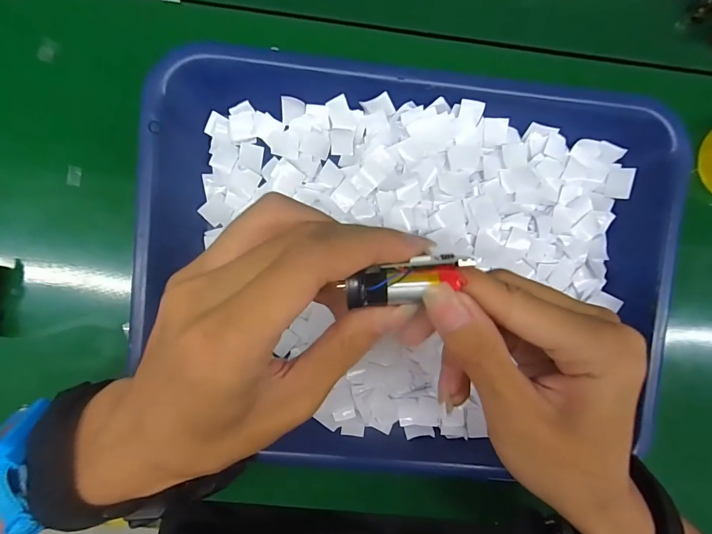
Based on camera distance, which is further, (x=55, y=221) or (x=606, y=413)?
(x=55, y=221)

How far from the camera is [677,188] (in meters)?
0.23

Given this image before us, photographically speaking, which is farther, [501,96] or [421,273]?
[501,96]

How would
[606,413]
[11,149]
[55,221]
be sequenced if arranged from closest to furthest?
1. [606,413]
2. [11,149]
3. [55,221]

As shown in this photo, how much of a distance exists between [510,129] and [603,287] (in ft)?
0.42

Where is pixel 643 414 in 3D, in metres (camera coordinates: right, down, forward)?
(0.191, 0.098, 0.236)

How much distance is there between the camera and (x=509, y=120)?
0.819 feet

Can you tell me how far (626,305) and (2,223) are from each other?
25.66 inches

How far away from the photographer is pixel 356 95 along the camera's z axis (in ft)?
0.82

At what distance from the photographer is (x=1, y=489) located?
0.17 metres

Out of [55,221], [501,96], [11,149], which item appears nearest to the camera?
[501,96]

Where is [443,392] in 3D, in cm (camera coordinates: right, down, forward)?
(4.0, 5.7, 16.8)

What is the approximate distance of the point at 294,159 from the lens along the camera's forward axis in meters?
0.27

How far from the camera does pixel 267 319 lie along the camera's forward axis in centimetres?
12.0

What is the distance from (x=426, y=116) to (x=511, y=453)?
197 millimetres

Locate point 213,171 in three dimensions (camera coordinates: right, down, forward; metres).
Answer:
(-0.094, -0.063, 0.271)

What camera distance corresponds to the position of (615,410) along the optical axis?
5.06 inches

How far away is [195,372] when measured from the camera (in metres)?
0.12

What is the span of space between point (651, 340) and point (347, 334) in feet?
0.71

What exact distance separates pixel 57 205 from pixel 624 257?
25.26 inches

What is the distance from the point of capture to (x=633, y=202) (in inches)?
10.00

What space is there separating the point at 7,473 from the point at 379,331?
0.17m

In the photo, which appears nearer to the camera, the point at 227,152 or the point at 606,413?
the point at 606,413
